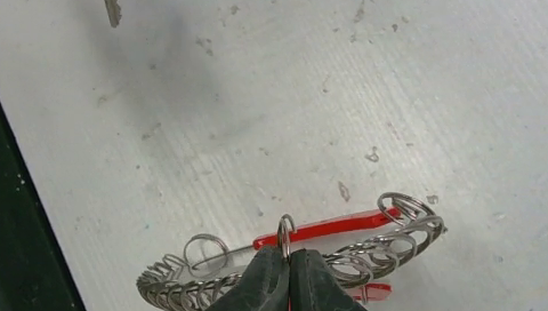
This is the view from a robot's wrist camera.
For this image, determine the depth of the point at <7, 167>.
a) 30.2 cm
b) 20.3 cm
a
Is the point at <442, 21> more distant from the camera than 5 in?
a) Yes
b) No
a
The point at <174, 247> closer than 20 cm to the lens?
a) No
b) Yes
a
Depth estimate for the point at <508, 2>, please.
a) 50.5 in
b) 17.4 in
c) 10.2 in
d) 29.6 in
c
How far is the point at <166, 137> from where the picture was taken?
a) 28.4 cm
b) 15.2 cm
a
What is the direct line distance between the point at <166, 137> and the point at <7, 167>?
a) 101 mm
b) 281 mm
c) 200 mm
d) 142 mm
a
